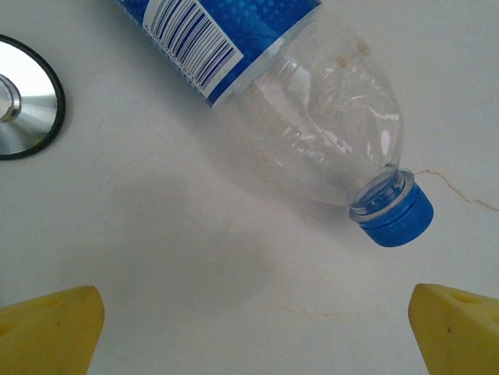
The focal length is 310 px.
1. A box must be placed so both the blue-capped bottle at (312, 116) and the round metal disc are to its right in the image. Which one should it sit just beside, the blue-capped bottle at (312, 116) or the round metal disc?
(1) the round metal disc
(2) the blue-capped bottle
(1) the round metal disc
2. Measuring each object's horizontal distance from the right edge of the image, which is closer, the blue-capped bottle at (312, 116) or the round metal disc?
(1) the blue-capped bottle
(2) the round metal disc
(1) the blue-capped bottle
